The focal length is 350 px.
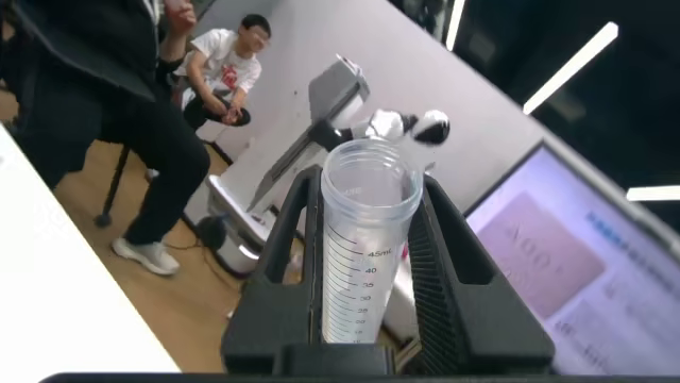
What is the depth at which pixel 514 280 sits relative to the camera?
2519 millimetres

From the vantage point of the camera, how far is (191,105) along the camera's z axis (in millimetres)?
2171

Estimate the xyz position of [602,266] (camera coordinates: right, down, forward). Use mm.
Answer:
(1876, 501, 2407)

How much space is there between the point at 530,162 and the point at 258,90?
2.527 m

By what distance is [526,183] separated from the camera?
2.584 meters

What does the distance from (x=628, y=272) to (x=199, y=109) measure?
3.101 metres

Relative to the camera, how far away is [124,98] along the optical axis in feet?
3.686

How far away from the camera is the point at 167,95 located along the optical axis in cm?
133.3

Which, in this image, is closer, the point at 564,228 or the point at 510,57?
the point at 564,228

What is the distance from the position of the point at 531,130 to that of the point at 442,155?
784mm

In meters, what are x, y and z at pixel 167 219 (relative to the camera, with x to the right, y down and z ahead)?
(-0.708, 0.102, 1.434)

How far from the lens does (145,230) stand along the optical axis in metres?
1.425

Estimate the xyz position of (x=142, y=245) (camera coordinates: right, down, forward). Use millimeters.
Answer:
(-822, 211, 1451)

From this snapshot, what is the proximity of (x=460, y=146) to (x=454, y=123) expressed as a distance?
0.691ft

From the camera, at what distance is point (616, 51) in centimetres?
323.2

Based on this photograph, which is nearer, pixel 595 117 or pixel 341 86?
pixel 341 86

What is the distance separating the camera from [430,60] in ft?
10.233

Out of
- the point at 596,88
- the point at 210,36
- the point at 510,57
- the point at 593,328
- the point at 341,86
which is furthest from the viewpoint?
the point at 510,57

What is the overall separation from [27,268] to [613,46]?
4384 millimetres

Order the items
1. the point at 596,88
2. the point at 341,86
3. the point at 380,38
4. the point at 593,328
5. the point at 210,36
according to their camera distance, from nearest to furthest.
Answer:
the point at 341,86, the point at 210,36, the point at 593,328, the point at 380,38, the point at 596,88

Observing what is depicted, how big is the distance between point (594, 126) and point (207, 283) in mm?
3951

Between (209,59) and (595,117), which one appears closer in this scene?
(209,59)

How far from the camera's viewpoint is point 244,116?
2.318 meters
